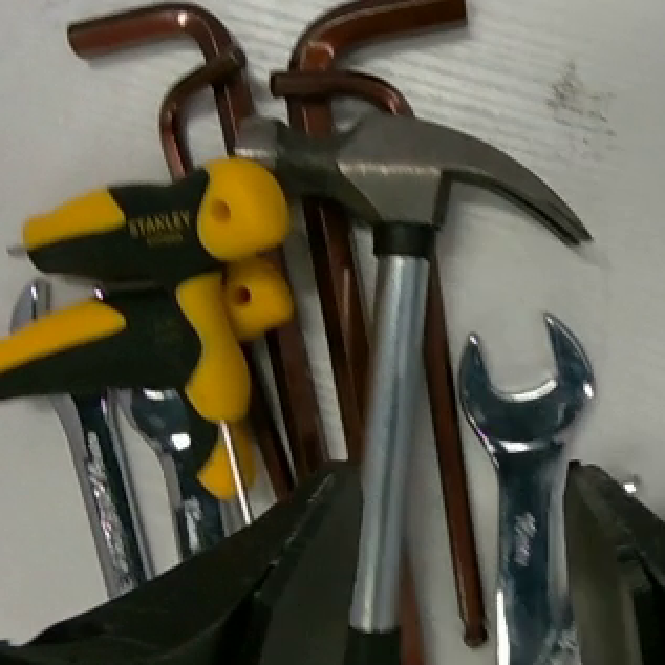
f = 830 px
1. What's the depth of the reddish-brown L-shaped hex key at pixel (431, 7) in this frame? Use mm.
193 mm
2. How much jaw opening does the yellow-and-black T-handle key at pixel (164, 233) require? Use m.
0.021 m
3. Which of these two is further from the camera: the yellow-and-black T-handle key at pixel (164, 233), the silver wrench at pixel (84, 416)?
The silver wrench
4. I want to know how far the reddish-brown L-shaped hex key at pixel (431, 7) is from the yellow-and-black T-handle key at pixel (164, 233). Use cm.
8.1 cm
